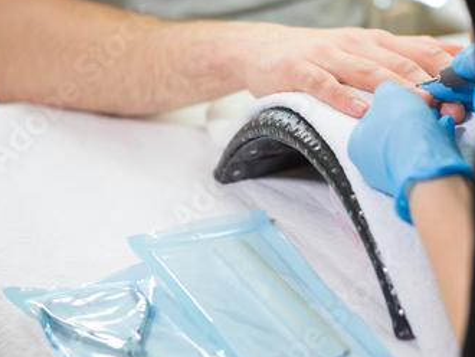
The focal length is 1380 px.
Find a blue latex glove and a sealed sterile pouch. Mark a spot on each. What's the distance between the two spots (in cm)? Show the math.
Blue latex glove: pixel (403, 144), depth: about 100.3 cm
Sealed sterile pouch: pixel (259, 300), depth: about 104.3 cm
Difference in the image plane: about 15.8 cm
Depth difference = 104.3 - 100.3 = 4.0 cm
Total distance = sqrt(difference in the image plane^2 + depth difference^2) = sqrt(15.8^2 + 4.0^2) = 16.3 cm
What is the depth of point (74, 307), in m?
1.037
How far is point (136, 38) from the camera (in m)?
1.403
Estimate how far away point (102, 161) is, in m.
1.278
